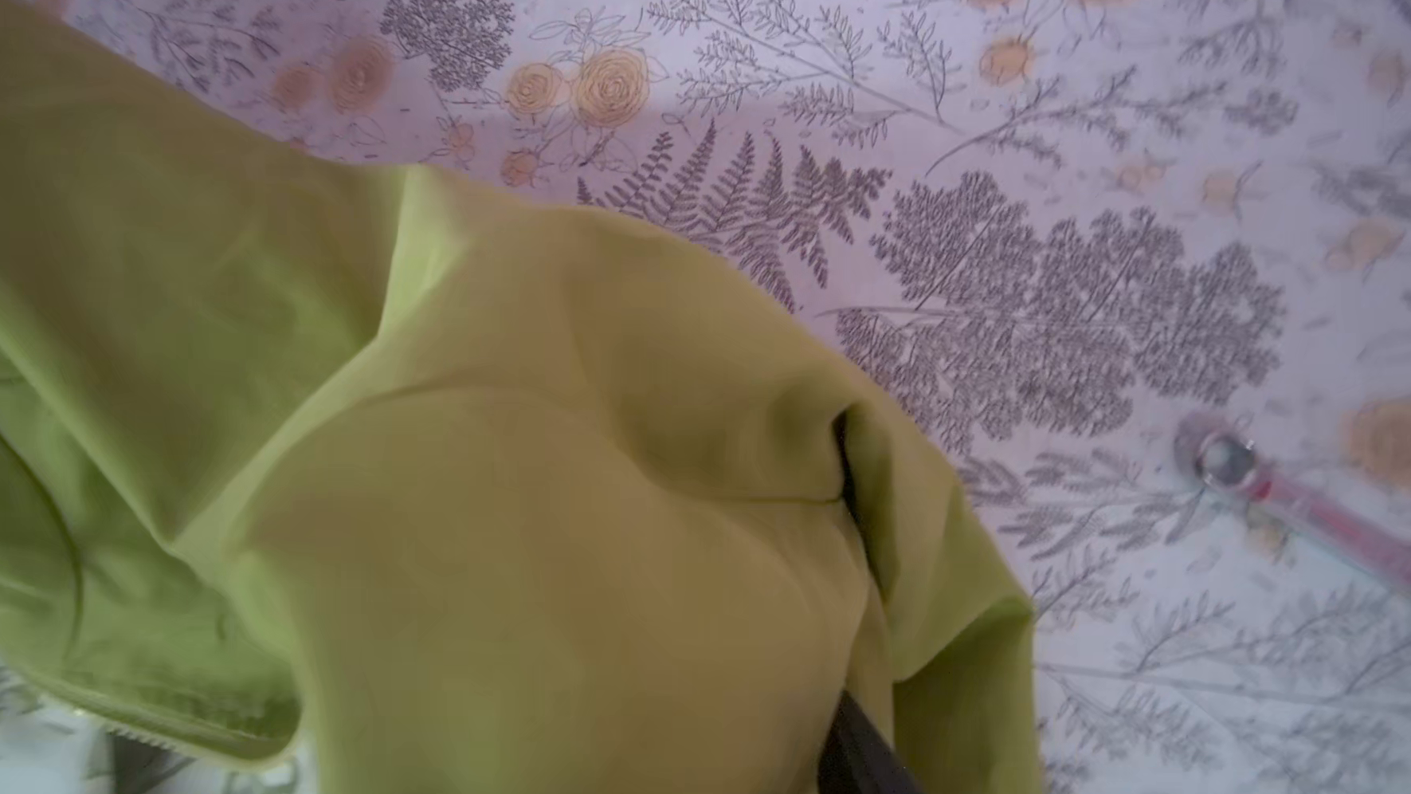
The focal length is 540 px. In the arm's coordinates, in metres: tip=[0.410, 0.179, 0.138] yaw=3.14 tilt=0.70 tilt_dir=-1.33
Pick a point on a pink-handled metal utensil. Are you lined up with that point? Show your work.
Pink-handled metal utensil: at (1289, 506)
Going straight down, the gripper lands at: (747, 621)
Gap right in the image ~ 0.185 m
Gap up in the image ~ 0.038 m
Image right, in the arm's axes = (cos(yaw), sin(yaw)) = (cos(3.14), sin(3.14)) = (-1.000, 0.002)
Image up, in the arm's axes = (-sin(yaw), cos(yaw)) = (-0.002, -1.000)
Move = gap right * image right + gap up * image up = 0.185 * (-1.000, 0.002) + 0.038 * (-0.002, -1.000) = (-0.185, -0.038) m
Target = tip + move = (0.410, 0.179) + (-0.185, -0.038) = (0.225, 0.141) m
Length of the move = sqrt((-0.185)**2 + (-0.038)**2) = 0.189 m
Lined up (within 0.02 m)? 0.189 >= 0.02, so no
